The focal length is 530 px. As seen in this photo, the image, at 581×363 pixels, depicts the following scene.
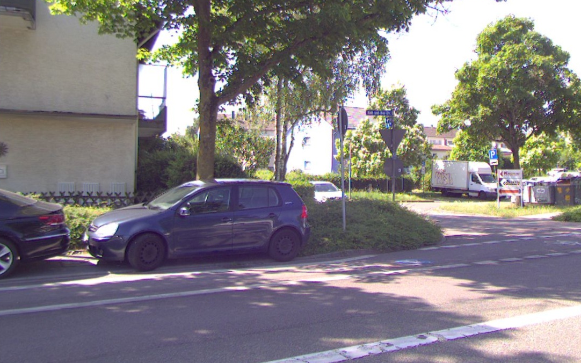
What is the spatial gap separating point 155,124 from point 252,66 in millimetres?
8274

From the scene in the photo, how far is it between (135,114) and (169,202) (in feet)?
34.3

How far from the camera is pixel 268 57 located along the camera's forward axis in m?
12.0

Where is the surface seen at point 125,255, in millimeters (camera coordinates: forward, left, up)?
(8929, 2718, -1178)

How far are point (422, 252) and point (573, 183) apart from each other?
24.0 m

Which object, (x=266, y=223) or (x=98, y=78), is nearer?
(x=266, y=223)

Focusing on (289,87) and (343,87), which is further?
(343,87)

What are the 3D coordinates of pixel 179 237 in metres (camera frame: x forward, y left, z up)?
(9.19, 1.89, -0.92)

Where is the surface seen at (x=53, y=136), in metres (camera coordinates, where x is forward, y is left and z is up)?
(17.34, 7.60, 1.39)

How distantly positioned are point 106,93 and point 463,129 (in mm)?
20857

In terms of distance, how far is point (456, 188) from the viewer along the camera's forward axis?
45.2 metres

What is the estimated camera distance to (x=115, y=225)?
8840 mm

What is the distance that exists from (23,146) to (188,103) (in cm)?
661

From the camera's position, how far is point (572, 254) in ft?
31.6

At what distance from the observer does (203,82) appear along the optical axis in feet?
41.4

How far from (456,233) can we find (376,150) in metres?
28.5

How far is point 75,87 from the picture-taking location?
17.5 m

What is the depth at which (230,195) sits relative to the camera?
32.7ft

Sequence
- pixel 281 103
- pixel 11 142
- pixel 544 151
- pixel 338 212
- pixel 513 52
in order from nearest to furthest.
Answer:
pixel 338 212 → pixel 11 142 → pixel 281 103 → pixel 513 52 → pixel 544 151

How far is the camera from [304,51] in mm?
13024

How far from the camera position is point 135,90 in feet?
61.8

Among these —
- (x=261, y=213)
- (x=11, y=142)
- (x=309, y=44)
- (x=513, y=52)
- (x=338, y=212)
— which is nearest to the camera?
(x=261, y=213)

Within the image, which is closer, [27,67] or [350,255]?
[350,255]
